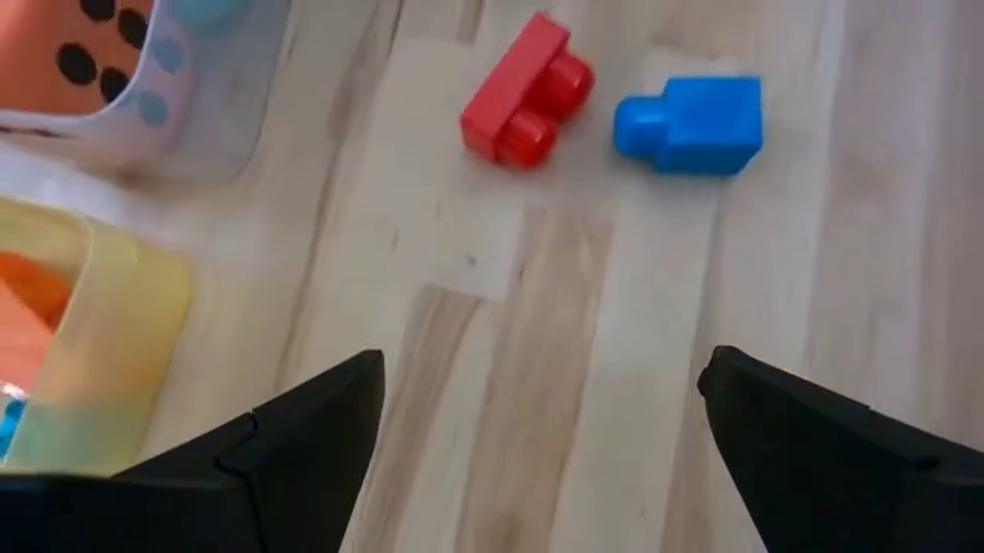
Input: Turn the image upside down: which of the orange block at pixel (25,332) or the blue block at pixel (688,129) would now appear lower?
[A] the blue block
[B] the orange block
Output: [A]
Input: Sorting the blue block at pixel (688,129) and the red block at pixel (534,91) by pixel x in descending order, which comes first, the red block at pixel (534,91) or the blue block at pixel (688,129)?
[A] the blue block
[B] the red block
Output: [A]
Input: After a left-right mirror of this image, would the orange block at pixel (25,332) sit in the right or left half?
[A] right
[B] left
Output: [A]
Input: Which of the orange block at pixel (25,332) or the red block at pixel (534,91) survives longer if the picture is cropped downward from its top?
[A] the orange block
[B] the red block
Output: [A]
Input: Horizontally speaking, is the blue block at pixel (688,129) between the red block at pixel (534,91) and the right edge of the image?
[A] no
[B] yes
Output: [B]
